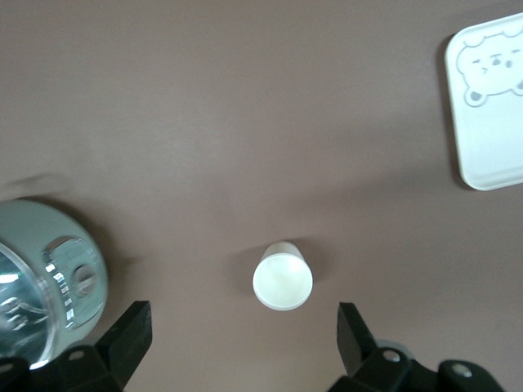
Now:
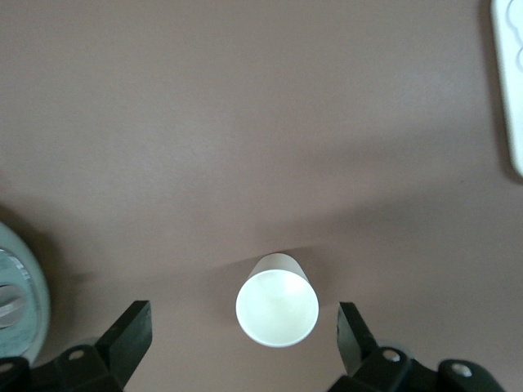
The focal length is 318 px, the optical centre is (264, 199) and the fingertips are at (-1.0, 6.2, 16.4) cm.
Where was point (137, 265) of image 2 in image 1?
[174, 251]
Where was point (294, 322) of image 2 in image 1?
[295, 292]
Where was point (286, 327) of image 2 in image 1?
[288, 296]
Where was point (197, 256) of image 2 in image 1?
[221, 244]
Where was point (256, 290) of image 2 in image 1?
[266, 270]
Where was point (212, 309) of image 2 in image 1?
[234, 287]
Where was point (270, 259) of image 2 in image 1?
[276, 246]
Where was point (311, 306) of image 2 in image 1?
[307, 281]
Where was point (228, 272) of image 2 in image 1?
[245, 256]
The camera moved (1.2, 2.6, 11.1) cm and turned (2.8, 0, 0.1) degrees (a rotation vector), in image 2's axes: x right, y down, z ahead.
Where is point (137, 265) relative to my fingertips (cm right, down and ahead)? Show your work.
Same point in image 1: (174, 251)
Lens distortion: small
With the camera's turn undone = (174, 251) rotated by (-2.8, 0, -0.1) degrees = (173, 267)
Parallax in x = 173 − 137 = 36 px
Pixels from centre = 173 − 264 = -91 px
Depth = (focal length × move right − pixels from centre × move ahead) / parallax = (318 × 1.2 − (-91) × 11.1) / 36 = (381.6 − (-1010.1)) / 36 = 1391.7 / 36 = 38.7 cm
Right of the camera = (x − centre x) × depth / focal length = (137 − 264) × 38.7 / 318 = -15.5 cm
Down from the camera = (y − centre y) × depth / focal length = (265 − 199) × 38.7 / 318 = 8.0 cm
Offset = (right, down, depth) − fingertips = (-15.5, 8.0, 38.7) − (-1.0, 6.2, 16.4) = (-14.5, 1.8, 22.3) cm
Between the fingers? no
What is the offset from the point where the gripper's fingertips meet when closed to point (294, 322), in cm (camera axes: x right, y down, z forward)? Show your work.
Same point in image 1: (295, 292)
Lens distortion: small
With the camera's turn undone = (295, 292) rotated by (-2.8, 0, -0.1) degrees = (296, 309)
Parallax in y = 309 − 322 = -13 px
Pixels from centre = 309 − 199 = 110 px
Depth = (focal length × move down − pixels from centre × move ahead) / parallax = (318 × 2.6 − 110 × 11.1) / (-13) = (826.8 − 1221) / (-13) = -394.2 / (-13) = 30.3 cm
Right of the camera = (x − centre x) × depth / focal length = (294 − 264) × 30.3 / 318 = 2.9 cm
Down from the camera = (y − centre y) × depth / focal length = (322 − 199) × 30.3 / 318 = 11.7 cm
Offset = (right, down, depth) − fingertips = (2.9, 11.7, 30.3) − (-1.0, 6.2, 16.4) = (3.9, 5.5, 13.9) cm
Between the fingers? no
